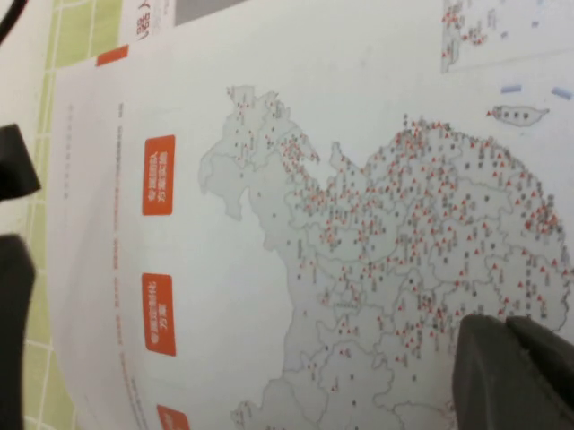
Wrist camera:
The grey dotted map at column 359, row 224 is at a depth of six inches.
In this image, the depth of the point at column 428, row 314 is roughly five inches.
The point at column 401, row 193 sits five inches from the camera.
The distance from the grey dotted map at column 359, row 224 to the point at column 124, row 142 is four inches.
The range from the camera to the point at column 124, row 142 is eight inches.
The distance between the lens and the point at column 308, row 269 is six inches.
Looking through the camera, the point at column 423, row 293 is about five inches away.
